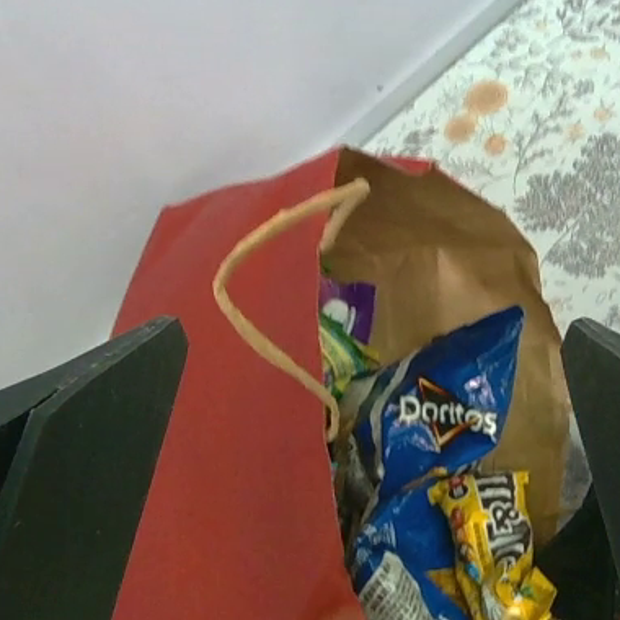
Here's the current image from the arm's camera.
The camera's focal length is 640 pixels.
**is the yellow candy packet seen at (508, 596) on the right or left of the robot hand in this shot?**
Right

**Assuming the blue chip bag seen at (433, 416) stays put, should the yellow candy packet seen at (508, 596) be carried down or up in the picture to reach it?**
Up

**Is it left or right that the blue chip bag seen at (433, 416) needs to move in order to be horizontally centred in the image?**
Left

**moving the gripper 5 inches forward: do the fingertips end up short of the blue chip bag seen at (433, 416)? Reply YES or NO.**
NO

